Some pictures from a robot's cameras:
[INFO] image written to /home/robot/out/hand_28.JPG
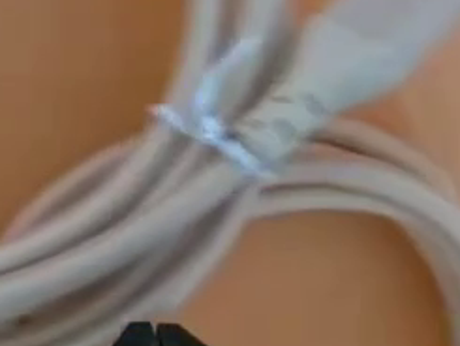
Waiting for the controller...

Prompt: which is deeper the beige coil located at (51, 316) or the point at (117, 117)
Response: point at (117, 117)

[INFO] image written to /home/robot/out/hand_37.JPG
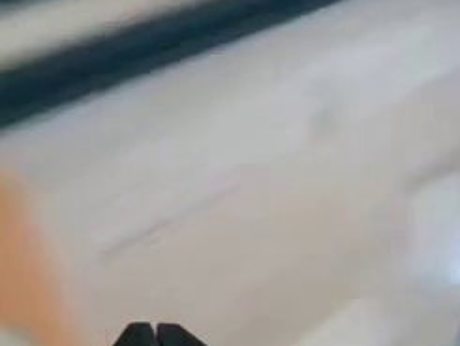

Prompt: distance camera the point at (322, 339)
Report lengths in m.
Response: 0.334

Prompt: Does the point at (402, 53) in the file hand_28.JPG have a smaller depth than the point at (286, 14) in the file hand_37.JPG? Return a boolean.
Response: True

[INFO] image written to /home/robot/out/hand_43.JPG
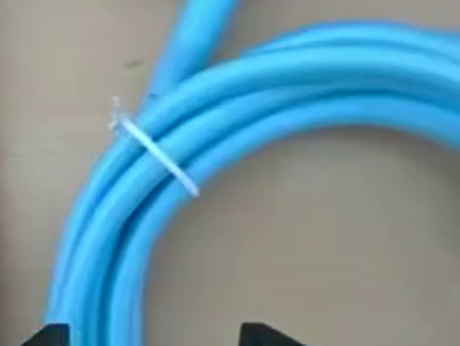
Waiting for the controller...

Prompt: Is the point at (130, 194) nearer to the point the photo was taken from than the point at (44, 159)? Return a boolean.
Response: True

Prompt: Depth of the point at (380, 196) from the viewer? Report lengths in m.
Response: 0.147

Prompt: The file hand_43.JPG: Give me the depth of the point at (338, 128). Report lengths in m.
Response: 0.146

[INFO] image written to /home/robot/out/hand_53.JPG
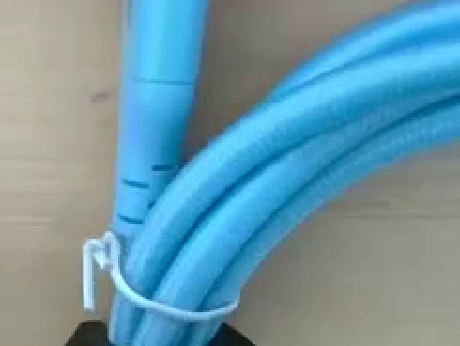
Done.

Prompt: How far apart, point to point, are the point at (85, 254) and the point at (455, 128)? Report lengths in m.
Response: 0.054

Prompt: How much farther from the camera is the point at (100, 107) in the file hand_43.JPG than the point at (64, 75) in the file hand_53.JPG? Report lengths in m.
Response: 0.052

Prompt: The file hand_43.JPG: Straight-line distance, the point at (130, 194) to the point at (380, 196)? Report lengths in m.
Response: 0.058

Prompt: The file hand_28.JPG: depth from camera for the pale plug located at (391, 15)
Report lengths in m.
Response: 0.111

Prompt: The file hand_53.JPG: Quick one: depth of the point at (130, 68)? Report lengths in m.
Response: 0.083

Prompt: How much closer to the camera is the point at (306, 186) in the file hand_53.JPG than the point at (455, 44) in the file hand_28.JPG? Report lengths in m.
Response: 0.074

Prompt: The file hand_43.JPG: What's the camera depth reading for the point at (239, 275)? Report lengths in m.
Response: 0.145

